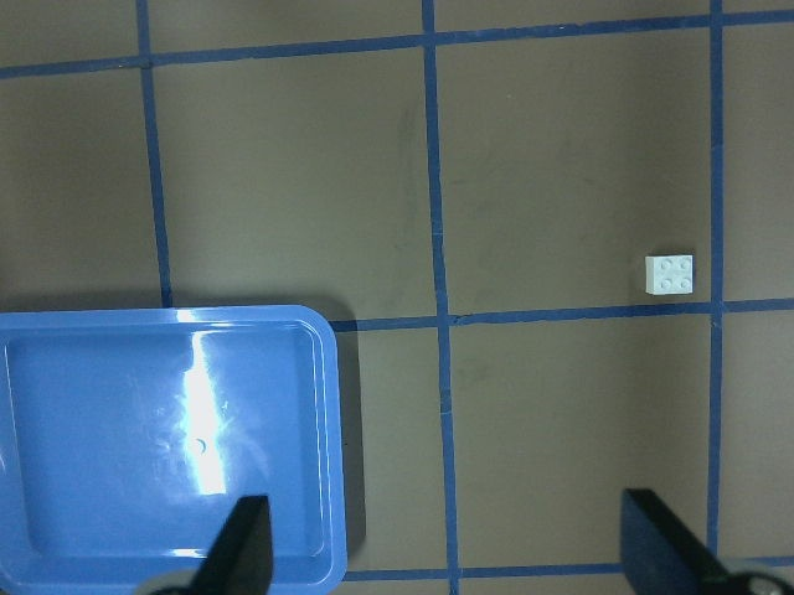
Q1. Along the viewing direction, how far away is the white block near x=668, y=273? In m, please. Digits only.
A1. 0.479

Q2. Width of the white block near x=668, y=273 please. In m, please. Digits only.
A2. 0.037

